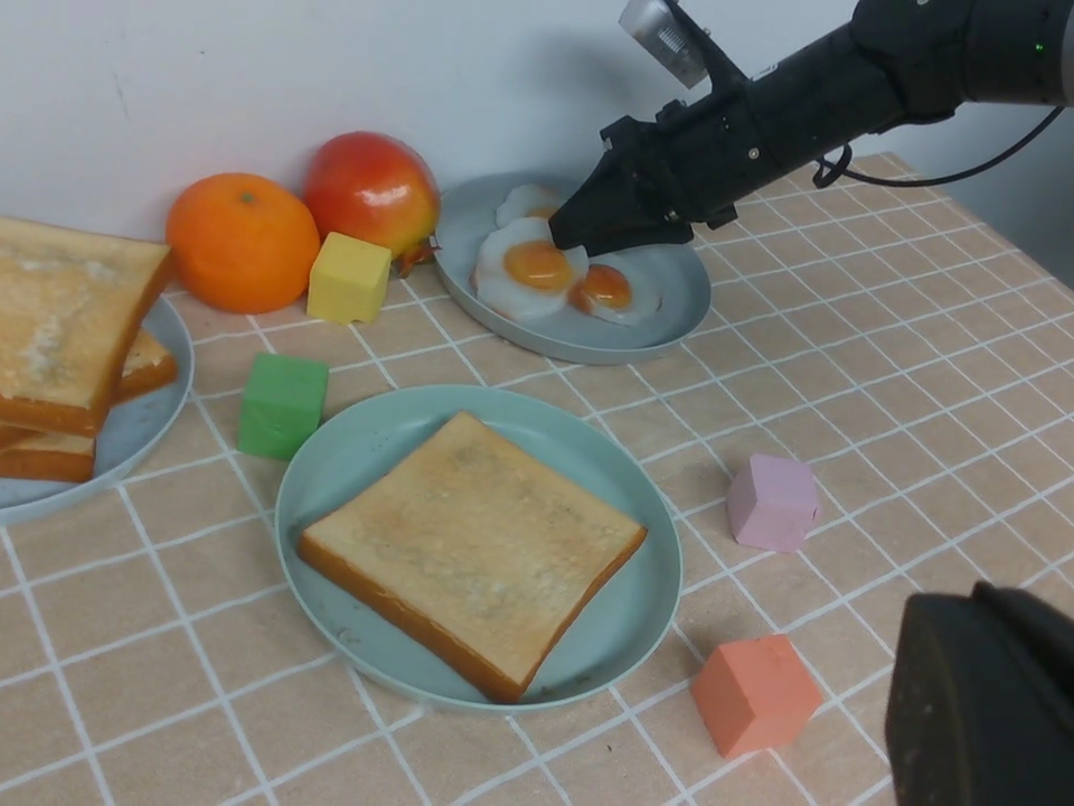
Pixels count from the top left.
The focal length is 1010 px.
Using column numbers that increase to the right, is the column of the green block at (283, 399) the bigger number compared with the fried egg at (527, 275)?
No
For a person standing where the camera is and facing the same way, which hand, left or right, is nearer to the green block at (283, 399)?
Left
